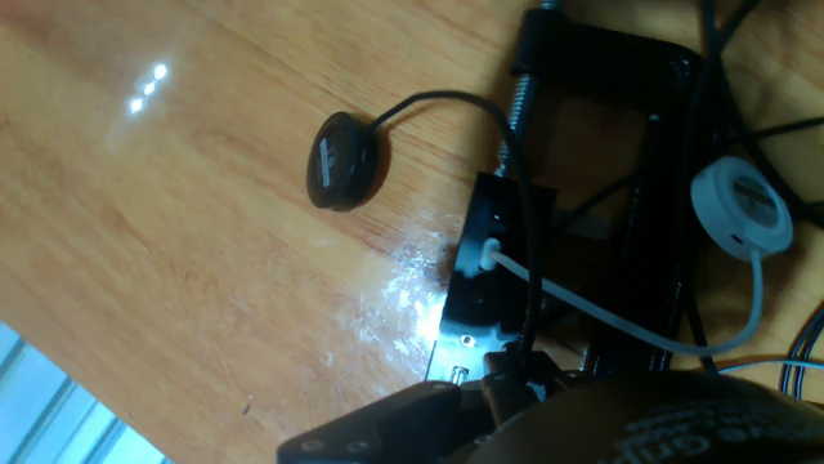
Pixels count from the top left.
**Question:** What gripper opening do I need for the black puck at (341, 169)? Reply in plain English.
**Answer:** I'd estimate 1.7 inches.

**Question:** depth of the black puck at (341, 169)
Reply in plain English.
**Answer:** Around 13.9 inches.

